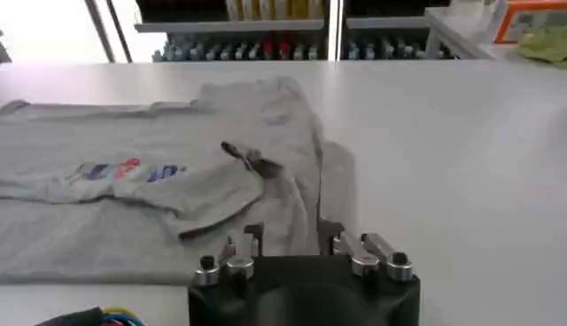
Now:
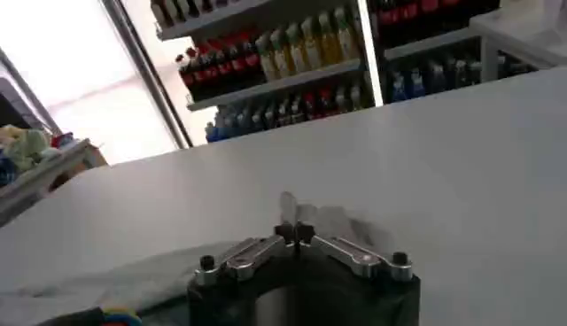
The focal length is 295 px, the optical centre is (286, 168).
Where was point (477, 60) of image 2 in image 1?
[422, 49]
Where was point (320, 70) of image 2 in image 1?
[285, 22]
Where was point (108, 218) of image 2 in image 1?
[54, 112]
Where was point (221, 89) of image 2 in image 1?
[177, 15]
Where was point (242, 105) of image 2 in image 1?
[196, 41]
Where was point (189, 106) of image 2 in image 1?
[136, 25]
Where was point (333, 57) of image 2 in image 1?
[300, 11]
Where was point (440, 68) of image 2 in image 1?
[391, 49]
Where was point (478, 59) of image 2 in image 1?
[423, 48]
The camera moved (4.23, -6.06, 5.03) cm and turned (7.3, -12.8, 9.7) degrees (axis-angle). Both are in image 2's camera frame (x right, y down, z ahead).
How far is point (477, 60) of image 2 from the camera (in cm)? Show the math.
Match in image 1: (422, 49)
Lens distortion: small
With the camera's turn undone = (422, 49) rotated by (-7.3, 12.8, -9.7) degrees = (480, 50)
Parallax in y = 50 - 60 = -10 px
Pixels from centre = 50 - 168 = -118 px
Depth = (focal length · move down - pixels from centre · move ahead) / parallax = (295 · (-6.06) - (-118) · 5.03) / (-10) = (-1787.7 - (-593.54)) / (-10) = -1194.16 / (-10) = 119.4 cm
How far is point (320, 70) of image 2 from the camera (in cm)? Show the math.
Match in image 1: (285, 22)
Lens distortion: small
With the camera's turn undone = (285, 22) rotated by (-7.3, 12.8, -9.7) degrees = (329, 61)
Parallax in x = 329 - 320 = 9 px, too small to triangulate
Depth ≈ 127.4 cm
